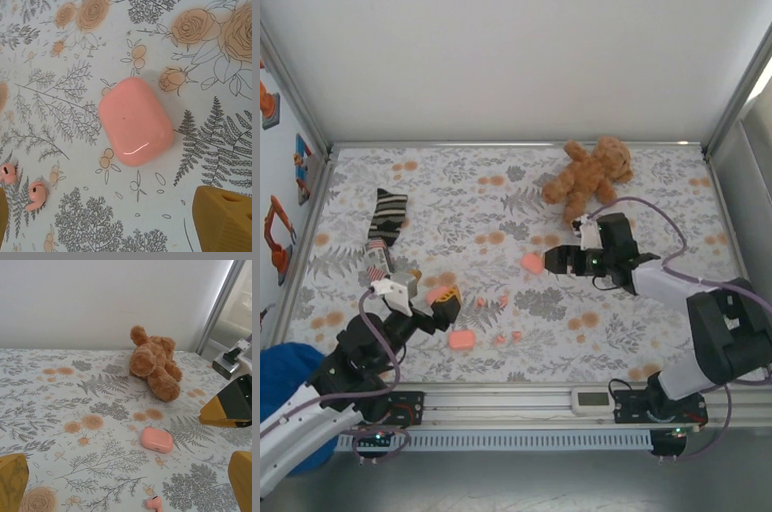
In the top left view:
Input: What's the approach distance from the fingertips to the pink charging case near <135, 121>? Measure in m.
Output: Approx. 0.071 m
Input: Is the gripper to the left of the pink charging case near <135, 121> in the image? Write 1 for yes and 0 for no.
Output: 1
